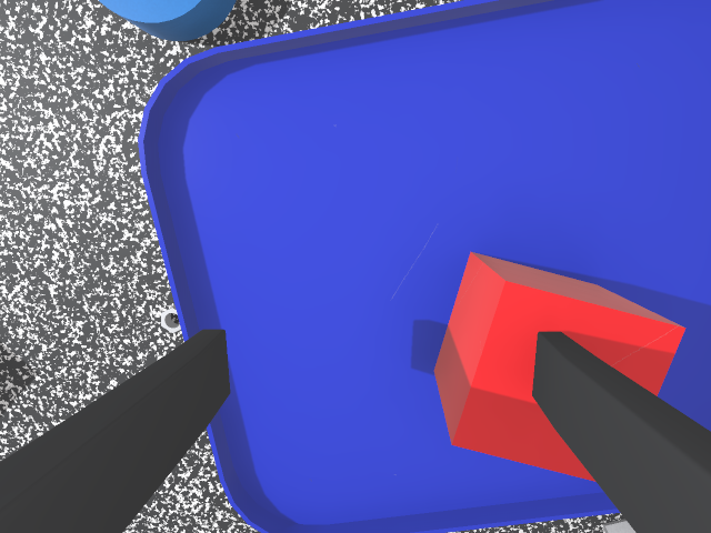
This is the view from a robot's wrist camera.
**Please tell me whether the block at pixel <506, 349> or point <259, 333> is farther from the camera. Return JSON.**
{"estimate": "point <259, 333>"}

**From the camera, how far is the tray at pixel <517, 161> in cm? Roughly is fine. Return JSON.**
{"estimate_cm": 16}

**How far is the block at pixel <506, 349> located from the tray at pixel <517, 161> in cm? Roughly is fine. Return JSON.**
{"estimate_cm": 8}

